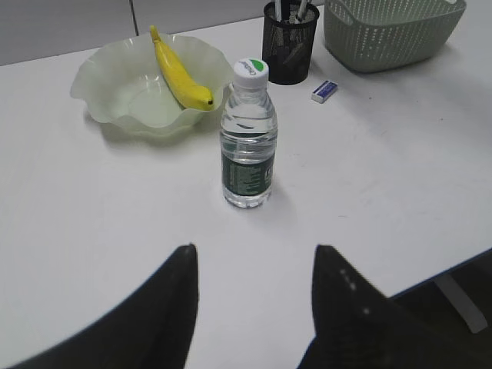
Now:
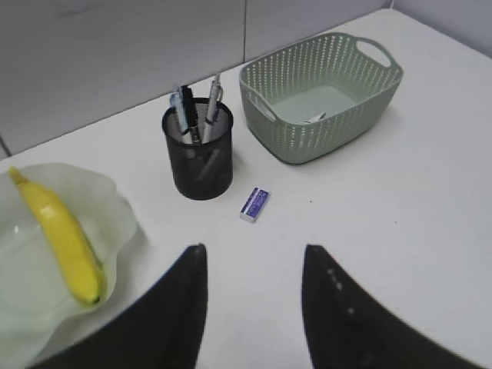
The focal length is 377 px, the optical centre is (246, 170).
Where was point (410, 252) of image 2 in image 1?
[450, 137]
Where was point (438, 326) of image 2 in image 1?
[465, 182]
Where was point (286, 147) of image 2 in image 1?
[357, 52]
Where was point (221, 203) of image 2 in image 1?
[297, 88]
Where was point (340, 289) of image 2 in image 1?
on the gripper
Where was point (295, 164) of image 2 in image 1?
[362, 72]
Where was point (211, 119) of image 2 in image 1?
[300, 16]
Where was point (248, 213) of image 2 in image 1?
[319, 94]
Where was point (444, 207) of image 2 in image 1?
[486, 115]
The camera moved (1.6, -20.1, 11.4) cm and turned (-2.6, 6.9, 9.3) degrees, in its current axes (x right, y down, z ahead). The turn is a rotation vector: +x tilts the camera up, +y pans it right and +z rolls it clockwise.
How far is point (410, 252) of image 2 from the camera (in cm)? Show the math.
Match in image 1: (450, 137)
Lens distortion: small
Corrected for the turn = (450, 137) rotated by (2.6, -6.9, -9.3) degrees = (387, 94)
Parallax in y = 94 − 252 = -158 px
Pixels from centre = 94 − 170 = -76 px
Depth = (focal length × move down − pixels from centre × move ahead) ÷ parallax = (377 × (-20.1) − (-76) × 11.4) ÷ (-158) = (-7577.7 − (-866.4)) ÷ (-158) = -6711.3 ÷ (-158) = 42.5 cm
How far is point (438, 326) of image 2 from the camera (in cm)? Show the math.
Match in image 1: (465, 182)
Lens distortion: small
Corrected for the turn = (465, 182) rotated by (2.6, -6.9, -9.3) degrees = (406, 135)
Parallax in y = 135 − 326 = -191 px
Pixels from centre = 135 − 170 = -35 px
Depth = (focal length × move down − pixels from centre × move ahead) ÷ parallax = (377 × (-20.1) − (-35) × 11.4) ÷ (-191) = (-7577.7 − (-399)) ÷ (-191) = -7178.7 ÷ (-191) = 37.6 cm
